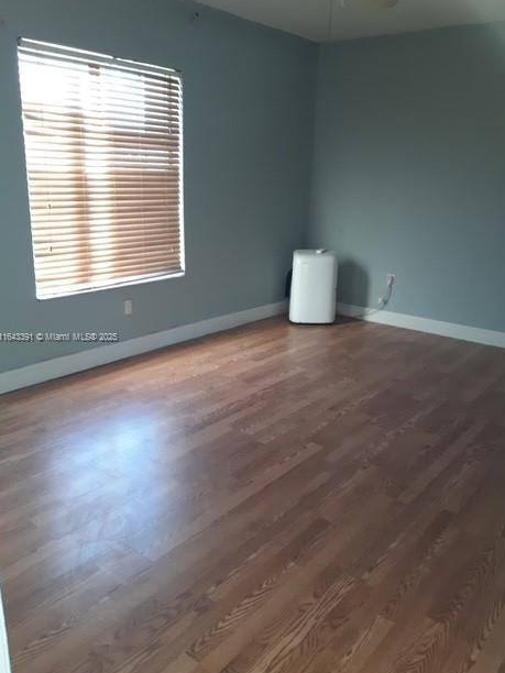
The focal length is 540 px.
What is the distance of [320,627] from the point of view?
166 cm

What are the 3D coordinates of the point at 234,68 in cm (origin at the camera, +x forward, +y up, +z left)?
(429, 211, 14)

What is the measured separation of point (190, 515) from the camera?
7.13ft

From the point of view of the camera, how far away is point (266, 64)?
15.0 feet

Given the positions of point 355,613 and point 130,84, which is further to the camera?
point 130,84

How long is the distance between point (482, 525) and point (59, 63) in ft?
10.9

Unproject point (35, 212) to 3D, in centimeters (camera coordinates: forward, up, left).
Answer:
(326, 74, 130)

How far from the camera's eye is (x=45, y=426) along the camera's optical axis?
114 inches

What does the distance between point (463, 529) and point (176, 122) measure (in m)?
3.28

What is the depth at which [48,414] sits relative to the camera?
10.0 ft

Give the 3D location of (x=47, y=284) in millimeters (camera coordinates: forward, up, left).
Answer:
(3433, 330, 1292)

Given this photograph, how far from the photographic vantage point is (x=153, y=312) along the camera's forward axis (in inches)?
162

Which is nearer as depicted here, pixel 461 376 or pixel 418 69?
pixel 461 376

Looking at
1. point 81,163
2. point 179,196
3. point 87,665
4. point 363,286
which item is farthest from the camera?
point 363,286

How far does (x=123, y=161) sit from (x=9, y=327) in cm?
135

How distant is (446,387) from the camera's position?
11.7 ft

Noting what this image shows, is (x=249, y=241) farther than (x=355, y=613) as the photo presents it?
Yes

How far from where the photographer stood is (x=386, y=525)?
2146mm

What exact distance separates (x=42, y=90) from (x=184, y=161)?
1.16 m

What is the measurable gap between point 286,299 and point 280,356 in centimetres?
143

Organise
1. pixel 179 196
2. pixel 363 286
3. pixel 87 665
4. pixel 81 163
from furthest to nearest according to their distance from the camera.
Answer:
pixel 363 286 → pixel 179 196 → pixel 81 163 → pixel 87 665

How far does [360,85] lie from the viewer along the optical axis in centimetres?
480

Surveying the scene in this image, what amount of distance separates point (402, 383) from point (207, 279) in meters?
1.82
